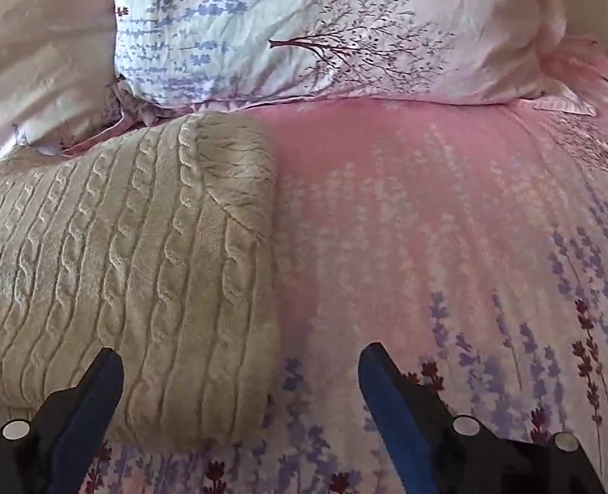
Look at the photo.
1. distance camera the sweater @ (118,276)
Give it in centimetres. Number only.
15.9
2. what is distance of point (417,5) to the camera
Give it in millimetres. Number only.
238
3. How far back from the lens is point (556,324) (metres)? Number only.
0.168
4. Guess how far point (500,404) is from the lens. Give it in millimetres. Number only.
147
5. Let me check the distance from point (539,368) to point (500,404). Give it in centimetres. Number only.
3.0
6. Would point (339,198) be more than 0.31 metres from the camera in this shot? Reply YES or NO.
NO
